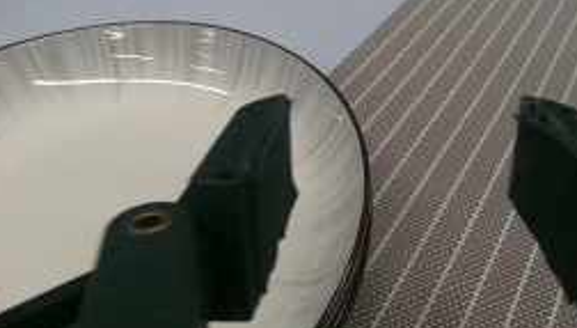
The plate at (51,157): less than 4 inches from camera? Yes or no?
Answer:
no
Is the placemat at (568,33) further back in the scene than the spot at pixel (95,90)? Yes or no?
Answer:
yes
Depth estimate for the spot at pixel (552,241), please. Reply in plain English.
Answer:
I'd estimate 3.3 inches.
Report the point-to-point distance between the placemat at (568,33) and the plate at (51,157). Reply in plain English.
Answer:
I'd say 10.9 inches.
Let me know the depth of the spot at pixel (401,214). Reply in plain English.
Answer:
About 7.7 inches.
